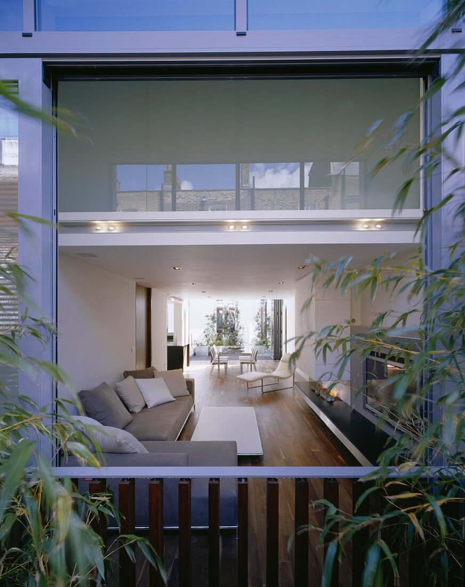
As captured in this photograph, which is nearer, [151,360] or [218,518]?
[218,518]

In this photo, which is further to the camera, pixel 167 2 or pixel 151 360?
pixel 151 360

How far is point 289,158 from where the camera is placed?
340 cm

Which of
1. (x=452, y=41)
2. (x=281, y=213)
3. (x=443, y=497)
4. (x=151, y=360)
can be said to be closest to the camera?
(x=443, y=497)

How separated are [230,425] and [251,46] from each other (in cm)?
435

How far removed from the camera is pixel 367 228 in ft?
10.2

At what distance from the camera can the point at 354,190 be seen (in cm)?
321

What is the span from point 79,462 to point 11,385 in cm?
147

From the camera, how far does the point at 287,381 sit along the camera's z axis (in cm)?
861

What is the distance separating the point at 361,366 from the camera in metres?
4.28

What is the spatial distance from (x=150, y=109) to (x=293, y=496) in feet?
13.0

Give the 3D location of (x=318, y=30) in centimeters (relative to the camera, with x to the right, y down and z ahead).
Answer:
(36, -110, 142)

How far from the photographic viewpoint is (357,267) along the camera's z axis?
4.56 m

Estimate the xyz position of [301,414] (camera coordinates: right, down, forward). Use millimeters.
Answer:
(1178, 2070, 5754)

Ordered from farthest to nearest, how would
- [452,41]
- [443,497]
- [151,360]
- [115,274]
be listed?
[151,360] > [115,274] > [452,41] > [443,497]

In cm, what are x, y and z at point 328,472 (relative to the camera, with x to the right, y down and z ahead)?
(38, 70, 133)

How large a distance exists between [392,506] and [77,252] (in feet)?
10.6

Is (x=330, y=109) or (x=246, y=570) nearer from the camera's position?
(x=246, y=570)

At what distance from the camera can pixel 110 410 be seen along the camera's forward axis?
12.1ft

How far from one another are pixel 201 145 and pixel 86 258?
173cm

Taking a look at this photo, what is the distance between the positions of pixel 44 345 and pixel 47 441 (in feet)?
1.35

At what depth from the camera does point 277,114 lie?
333cm

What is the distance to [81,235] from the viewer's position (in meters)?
3.10
